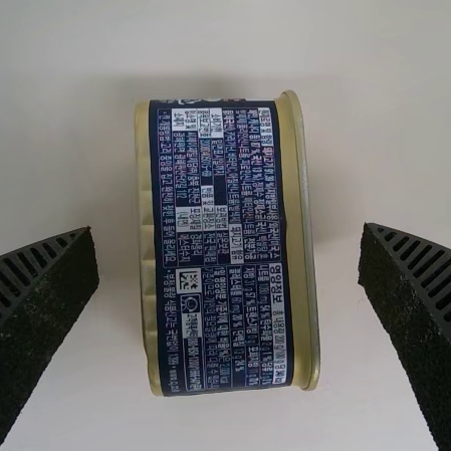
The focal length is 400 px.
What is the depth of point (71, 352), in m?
0.151
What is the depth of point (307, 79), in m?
0.176
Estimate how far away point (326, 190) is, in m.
0.174
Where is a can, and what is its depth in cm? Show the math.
Position in the image: (228, 293)
Edge pixels: (215, 99), (234, 389)
Apparent span = sqrt((234 - 215)**2 + (389 - 99)**2) = 291 px
Actual span ~ 8.7 cm
Distance = focal length * actual span / apparent span = 400 * 8.7 / 291 = 12.0 cm
